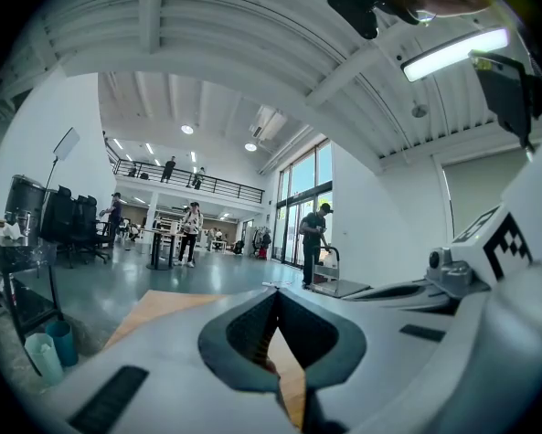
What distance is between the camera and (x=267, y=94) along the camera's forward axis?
4.204 feet

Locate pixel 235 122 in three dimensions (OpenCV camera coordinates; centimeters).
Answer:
(-147.6, -386.3, 495.0)

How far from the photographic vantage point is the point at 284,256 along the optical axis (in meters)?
5.425

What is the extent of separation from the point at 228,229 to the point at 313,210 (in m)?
4.585

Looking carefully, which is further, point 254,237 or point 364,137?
point 254,237

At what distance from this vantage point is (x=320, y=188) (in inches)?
166.91

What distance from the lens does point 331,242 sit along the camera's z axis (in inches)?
129.60

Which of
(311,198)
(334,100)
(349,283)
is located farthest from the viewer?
(311,198)

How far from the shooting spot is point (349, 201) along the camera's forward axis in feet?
9.857

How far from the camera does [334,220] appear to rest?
130.54 inches

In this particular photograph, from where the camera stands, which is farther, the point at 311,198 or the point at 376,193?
the point at 311,198

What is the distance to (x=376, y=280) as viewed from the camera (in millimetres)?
2107

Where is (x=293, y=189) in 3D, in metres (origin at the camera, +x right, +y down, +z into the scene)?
(0.962, -1.165, 5.716)

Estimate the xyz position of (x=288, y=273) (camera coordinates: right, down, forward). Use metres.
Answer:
(0.500, 1.656, 3.820)

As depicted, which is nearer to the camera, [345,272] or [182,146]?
[345,272]

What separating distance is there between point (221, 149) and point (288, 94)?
5639 mm

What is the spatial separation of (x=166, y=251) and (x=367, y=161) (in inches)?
231.28

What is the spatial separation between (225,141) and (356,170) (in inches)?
230.29

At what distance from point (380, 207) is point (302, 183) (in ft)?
10.894

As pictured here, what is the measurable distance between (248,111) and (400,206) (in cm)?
549.2

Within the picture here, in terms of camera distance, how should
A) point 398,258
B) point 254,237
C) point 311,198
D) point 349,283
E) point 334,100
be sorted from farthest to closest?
point 254,237, point 311,198, point 349,283, point 398,258, point 334,100

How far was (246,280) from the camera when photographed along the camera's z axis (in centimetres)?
276.0

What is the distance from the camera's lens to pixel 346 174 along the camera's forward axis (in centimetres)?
316.6
